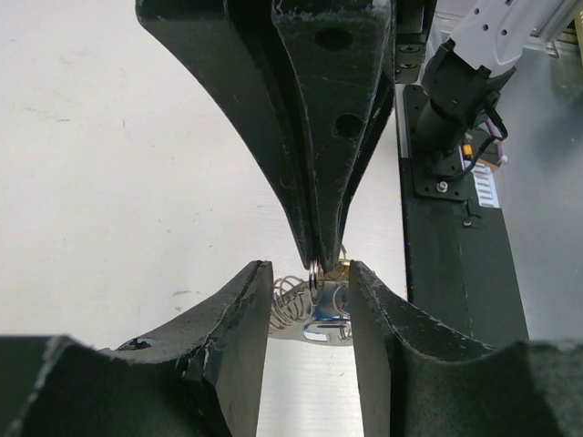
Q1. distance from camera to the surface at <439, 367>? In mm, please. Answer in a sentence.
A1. The surface at <439, 367> sits 40 mm from the camera.

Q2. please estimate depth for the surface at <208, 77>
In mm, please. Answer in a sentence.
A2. The image puts the surface at <208, 77> at a depth of 104 mm.

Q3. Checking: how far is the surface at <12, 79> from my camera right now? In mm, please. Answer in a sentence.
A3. In camera coordinates, the surface at <12, 79> has a depth of 507 mm.

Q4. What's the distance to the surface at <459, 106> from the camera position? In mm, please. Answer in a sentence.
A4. Seen from the camera, the surface at <459, 106> lies at a depth of 440 mm.

